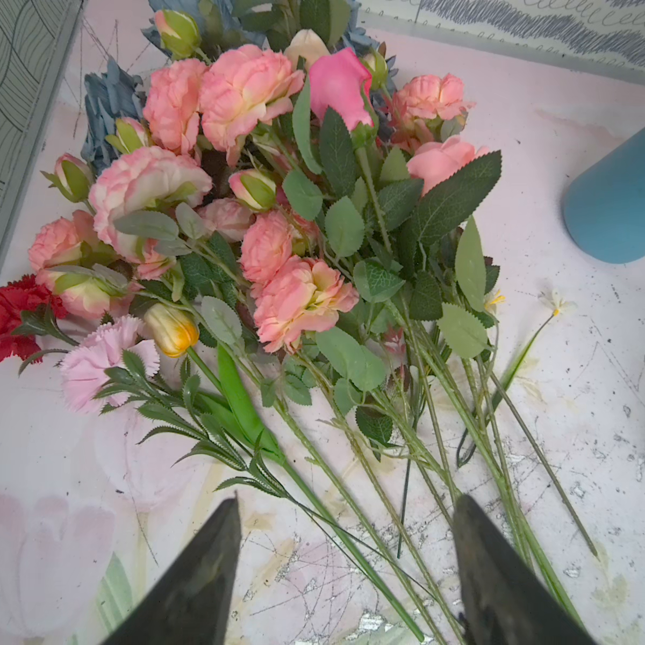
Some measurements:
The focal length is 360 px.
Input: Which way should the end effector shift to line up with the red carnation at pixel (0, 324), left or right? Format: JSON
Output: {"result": "left"}
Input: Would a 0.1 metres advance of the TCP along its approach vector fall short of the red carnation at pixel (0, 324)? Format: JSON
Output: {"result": true}
